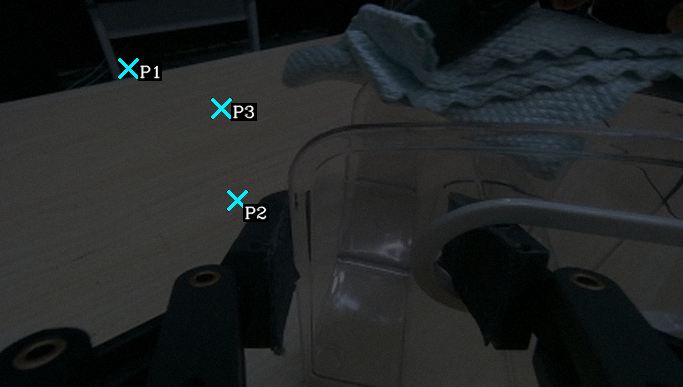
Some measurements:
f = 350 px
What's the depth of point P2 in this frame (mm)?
264 millimeters
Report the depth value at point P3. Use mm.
367 millimeters
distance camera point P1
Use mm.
1877 millimeters
